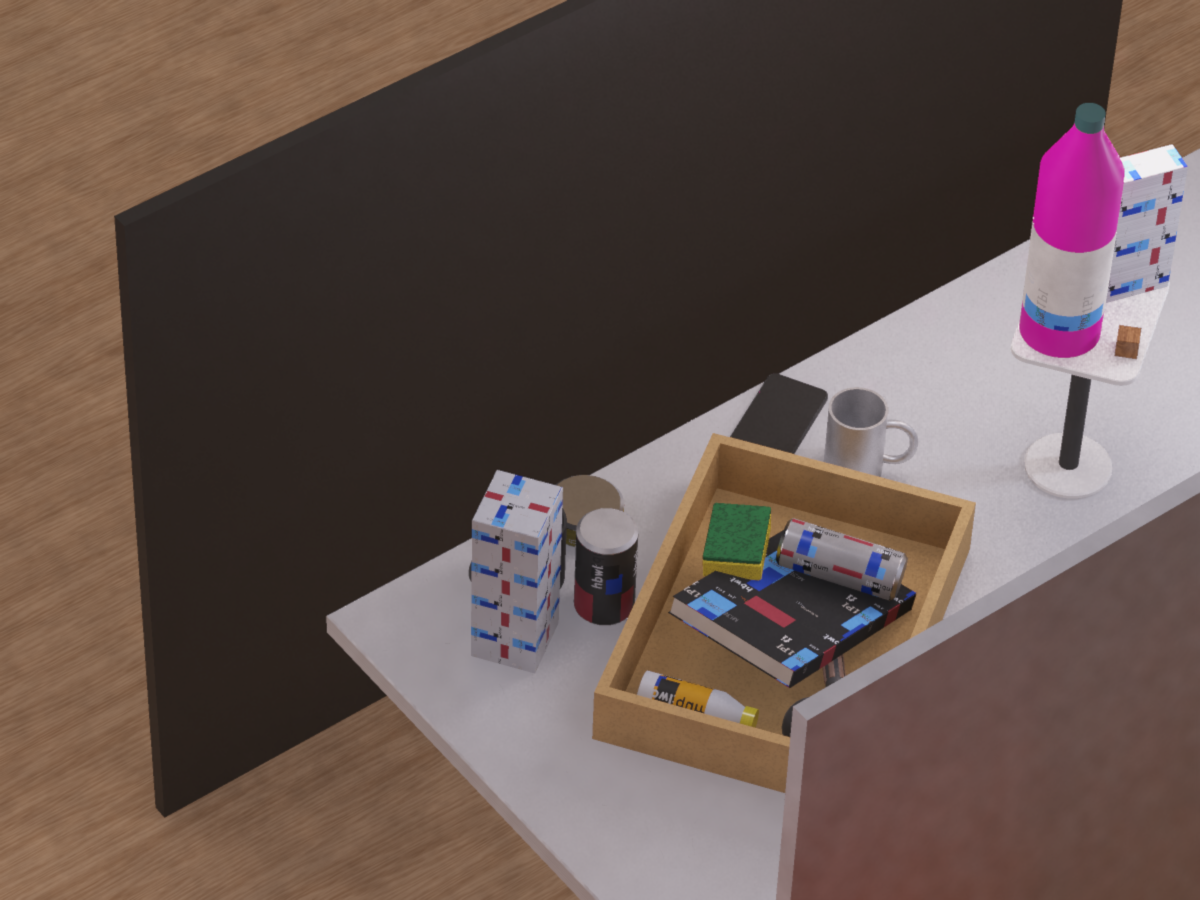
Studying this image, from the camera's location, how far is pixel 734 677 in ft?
15.60

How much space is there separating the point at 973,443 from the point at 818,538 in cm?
32.0

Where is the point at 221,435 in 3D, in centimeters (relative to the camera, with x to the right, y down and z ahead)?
(-43.1, -1.7, 509.4)

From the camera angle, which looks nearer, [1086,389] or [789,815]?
[789,815]

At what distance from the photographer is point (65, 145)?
632.5 centimetres

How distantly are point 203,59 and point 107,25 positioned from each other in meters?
0.16

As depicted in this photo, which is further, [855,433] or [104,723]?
[104,723]

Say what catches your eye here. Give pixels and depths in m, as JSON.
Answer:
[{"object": "bottle", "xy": [1072, 239], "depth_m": 4.640}, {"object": "phone", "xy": [781, 413], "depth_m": 5.023}]

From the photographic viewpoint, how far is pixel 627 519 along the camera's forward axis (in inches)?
186.93

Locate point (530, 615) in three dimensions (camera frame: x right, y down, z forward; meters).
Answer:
(-0.073, 0.174, 4.691)

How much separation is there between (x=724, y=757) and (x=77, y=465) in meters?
1.52

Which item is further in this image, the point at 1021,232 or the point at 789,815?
the point at 1021,232

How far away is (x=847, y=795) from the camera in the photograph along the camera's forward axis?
4106 mm

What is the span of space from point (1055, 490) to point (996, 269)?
1.189ft

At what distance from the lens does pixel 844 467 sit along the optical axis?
194.21 inches

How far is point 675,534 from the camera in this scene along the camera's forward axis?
15.745 feet

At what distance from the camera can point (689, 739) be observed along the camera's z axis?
464.3 centimetres

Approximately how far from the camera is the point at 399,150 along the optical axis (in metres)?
4.98
